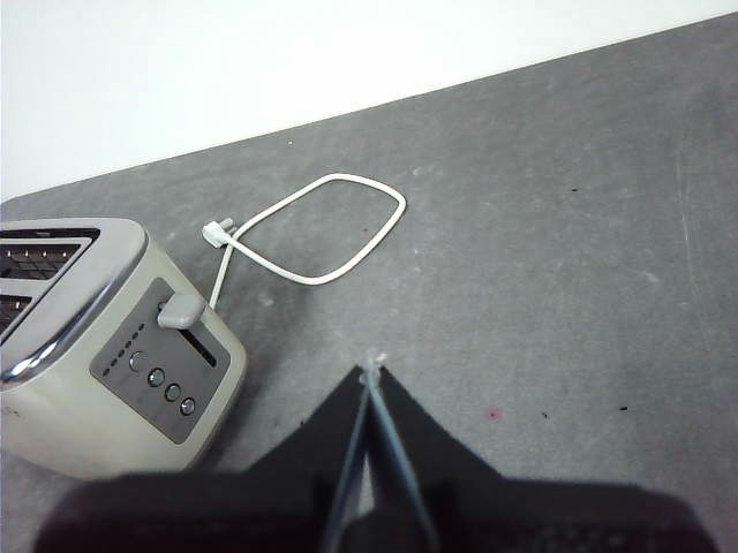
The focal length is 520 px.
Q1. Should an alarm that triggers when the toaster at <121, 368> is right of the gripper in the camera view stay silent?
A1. yes

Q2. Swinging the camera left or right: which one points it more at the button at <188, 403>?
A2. left

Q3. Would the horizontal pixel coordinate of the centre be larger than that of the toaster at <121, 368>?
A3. yes

